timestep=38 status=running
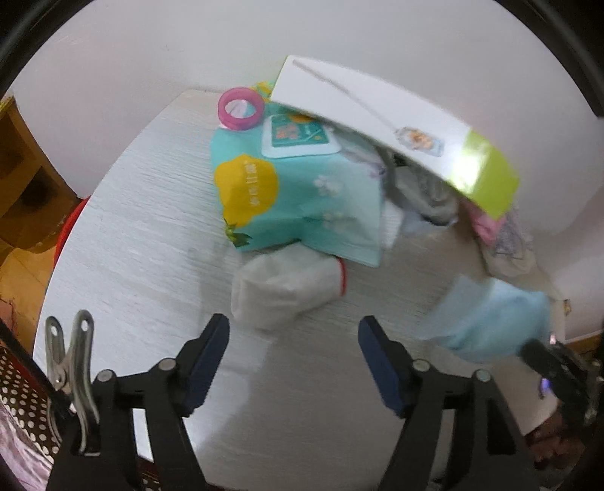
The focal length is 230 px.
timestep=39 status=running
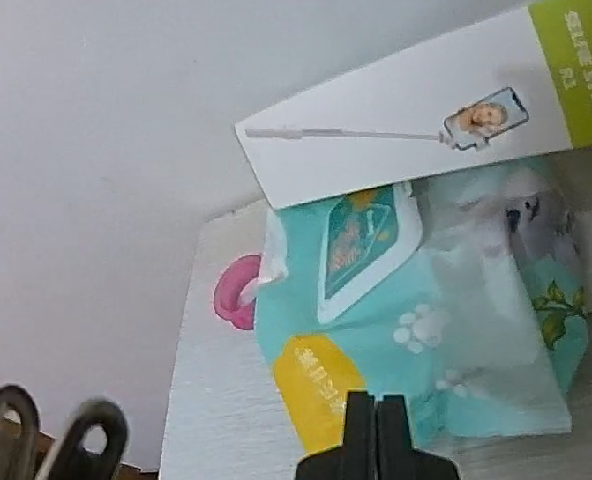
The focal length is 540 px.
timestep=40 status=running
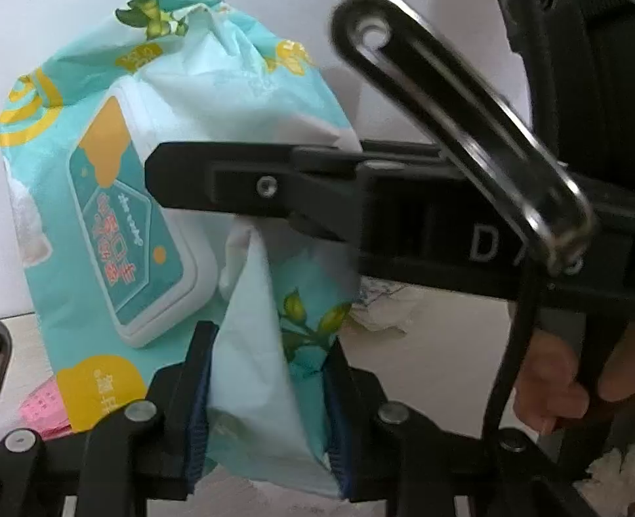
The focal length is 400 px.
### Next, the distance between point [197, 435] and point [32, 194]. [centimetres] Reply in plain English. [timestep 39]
About 23 centimetres apart.

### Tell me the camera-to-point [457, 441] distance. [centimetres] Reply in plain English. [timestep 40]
Around 8 centimetres.

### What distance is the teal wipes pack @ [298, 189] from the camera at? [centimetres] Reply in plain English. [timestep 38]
Estimated at 17 centimetres.

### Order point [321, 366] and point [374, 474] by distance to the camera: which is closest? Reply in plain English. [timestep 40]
Point [374, 474] is nearer the lens.

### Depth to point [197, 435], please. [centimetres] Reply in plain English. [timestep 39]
Looks like 27 centimetres.

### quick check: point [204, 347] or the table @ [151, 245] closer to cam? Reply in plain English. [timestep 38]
Going with point [204, 347].

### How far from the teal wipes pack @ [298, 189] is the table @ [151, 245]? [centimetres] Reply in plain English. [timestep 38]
Somewhere around 12 centimetres.

